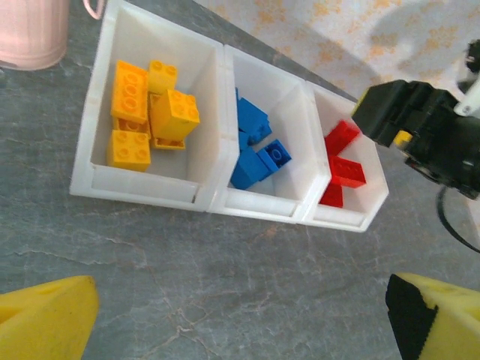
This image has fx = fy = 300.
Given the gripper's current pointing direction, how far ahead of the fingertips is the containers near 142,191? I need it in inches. 6.2 inches
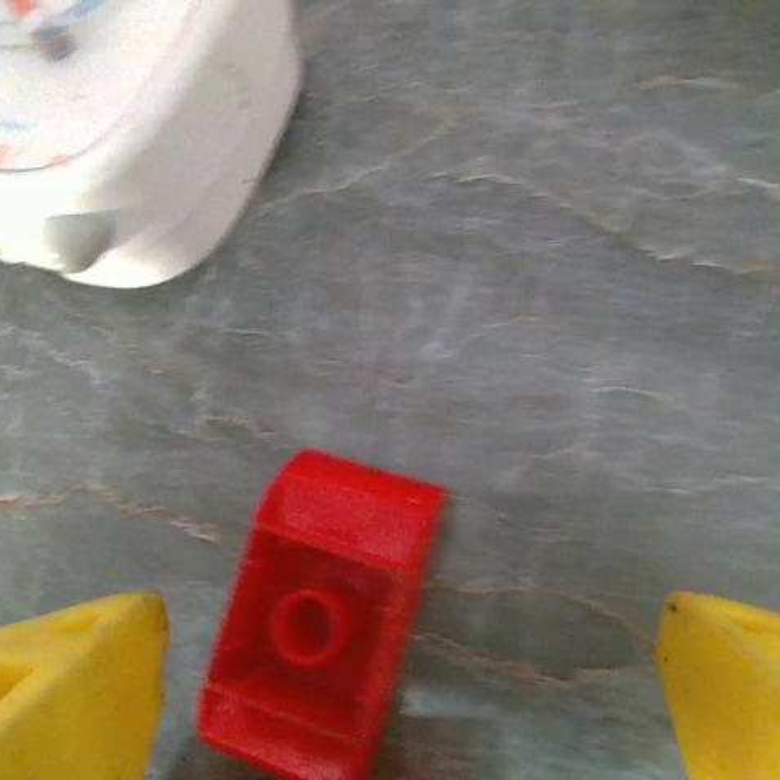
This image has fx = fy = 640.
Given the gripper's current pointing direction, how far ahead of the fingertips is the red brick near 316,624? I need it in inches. 0.8 inches
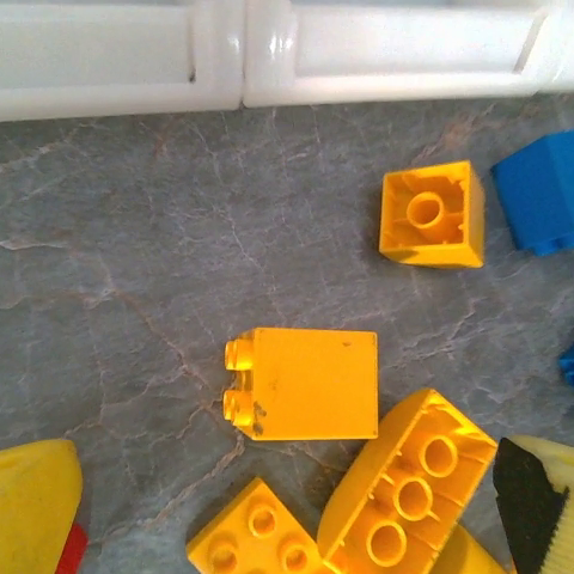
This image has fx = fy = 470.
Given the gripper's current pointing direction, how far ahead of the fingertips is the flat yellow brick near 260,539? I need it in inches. 1.1 inches
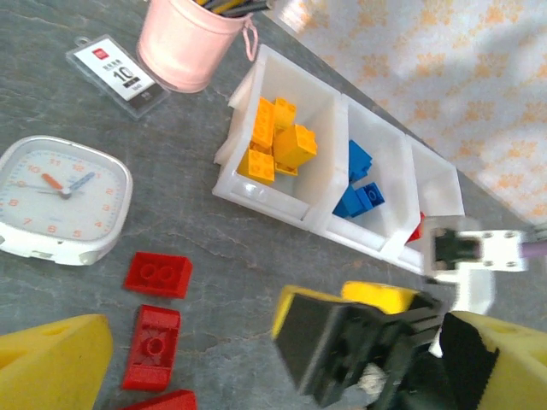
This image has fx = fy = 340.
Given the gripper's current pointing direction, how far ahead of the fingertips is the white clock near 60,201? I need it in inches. 6.2 inches
